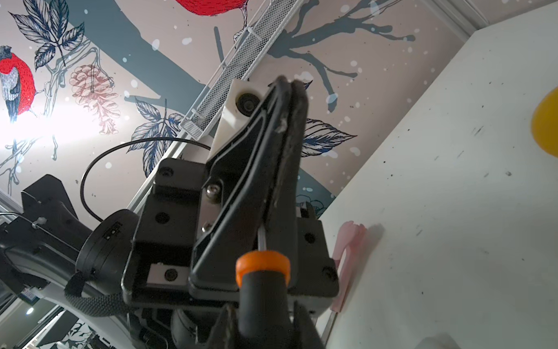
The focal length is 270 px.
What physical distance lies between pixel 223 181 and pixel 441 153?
1.250 feet

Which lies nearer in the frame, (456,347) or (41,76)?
(456,347)

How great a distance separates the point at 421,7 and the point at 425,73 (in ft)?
0.437

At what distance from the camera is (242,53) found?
0.591m

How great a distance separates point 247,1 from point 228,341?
2.225 ft

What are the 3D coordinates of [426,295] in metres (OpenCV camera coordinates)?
(0.148, 0.114, 0.293)

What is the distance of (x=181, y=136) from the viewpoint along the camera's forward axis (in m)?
0.649

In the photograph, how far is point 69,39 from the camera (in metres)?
0.628

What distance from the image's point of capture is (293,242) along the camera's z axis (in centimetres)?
10.9

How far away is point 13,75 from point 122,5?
33.0 cm

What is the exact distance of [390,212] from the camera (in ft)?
1.416

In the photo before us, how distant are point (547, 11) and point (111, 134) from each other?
2.856 ft

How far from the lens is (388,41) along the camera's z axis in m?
0.628

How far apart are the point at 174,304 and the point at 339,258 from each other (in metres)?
0.316

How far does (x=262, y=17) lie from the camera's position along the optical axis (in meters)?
0.570

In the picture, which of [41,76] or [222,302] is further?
[41,76]

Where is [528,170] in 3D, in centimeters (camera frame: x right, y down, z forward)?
(24.4, -0.5, 28.2)

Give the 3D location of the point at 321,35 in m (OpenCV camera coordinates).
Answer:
(0.097, -0.301, 0.626)

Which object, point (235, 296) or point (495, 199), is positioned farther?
point (495, 199)

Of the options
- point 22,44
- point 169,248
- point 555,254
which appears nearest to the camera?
point 169,248

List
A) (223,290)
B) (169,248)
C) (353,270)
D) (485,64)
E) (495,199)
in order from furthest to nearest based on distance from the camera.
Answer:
(485,64) > (353,270) > (495,199) > (169,248) > (223,290)

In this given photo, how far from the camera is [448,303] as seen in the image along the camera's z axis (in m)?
0.266

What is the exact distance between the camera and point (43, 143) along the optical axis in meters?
0.682
